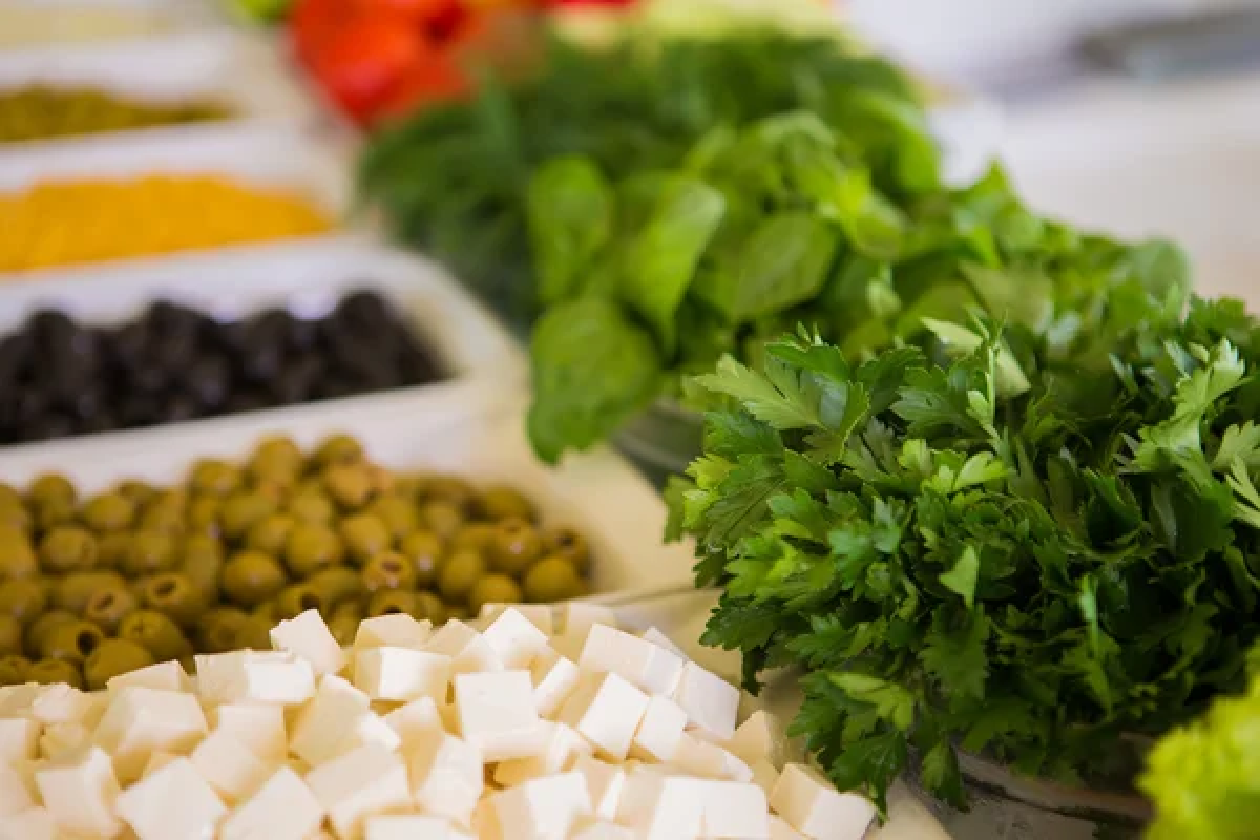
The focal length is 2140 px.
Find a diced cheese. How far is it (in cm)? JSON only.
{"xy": [148, 727], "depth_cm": 37.7}
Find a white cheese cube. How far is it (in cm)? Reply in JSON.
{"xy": [255, 677], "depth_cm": 38.4}
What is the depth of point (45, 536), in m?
0.50
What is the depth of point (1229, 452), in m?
0.38
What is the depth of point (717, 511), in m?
0.40
